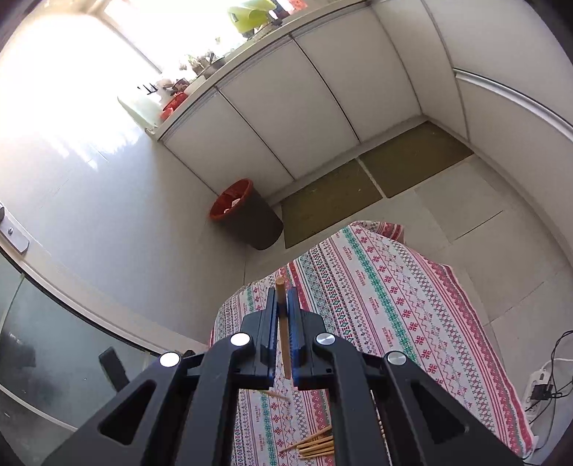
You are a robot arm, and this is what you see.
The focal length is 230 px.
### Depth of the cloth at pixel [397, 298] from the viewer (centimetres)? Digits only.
37.7

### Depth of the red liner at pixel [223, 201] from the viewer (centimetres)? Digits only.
114.1

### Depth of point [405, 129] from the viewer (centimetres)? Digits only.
101.4

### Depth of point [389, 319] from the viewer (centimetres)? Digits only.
36.3

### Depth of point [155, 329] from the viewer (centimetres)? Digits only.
47.3

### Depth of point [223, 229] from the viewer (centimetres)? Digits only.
115.4

